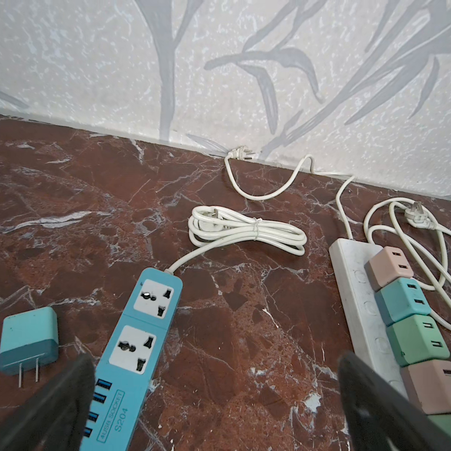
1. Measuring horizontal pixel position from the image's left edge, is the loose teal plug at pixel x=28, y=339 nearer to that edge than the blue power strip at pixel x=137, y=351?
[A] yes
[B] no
A
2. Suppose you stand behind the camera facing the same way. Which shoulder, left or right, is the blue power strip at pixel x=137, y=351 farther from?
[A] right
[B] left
A
